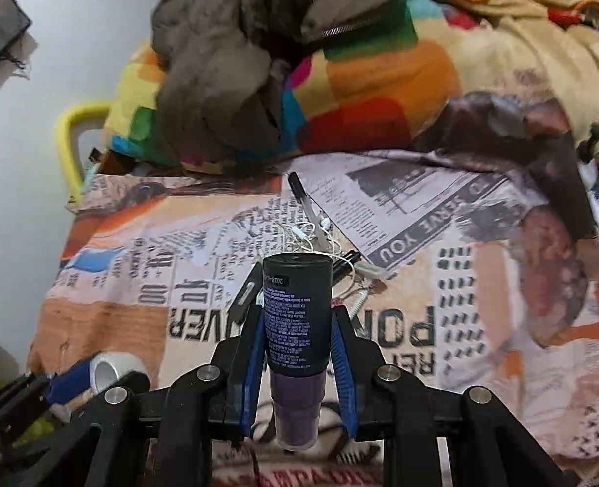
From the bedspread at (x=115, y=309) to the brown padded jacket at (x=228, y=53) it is 40.9 centimetres.
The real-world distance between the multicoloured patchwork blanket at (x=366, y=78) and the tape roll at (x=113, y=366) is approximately 43.3 centimetres.
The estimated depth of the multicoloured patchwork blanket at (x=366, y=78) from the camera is 37.2 centimetres.
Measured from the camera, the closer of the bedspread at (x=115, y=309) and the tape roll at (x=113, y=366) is the tape roll.
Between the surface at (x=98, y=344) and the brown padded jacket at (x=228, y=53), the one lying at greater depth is the surface at (x=98, y=344).
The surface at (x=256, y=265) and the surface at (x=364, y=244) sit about 12.4 centimetres from each other.
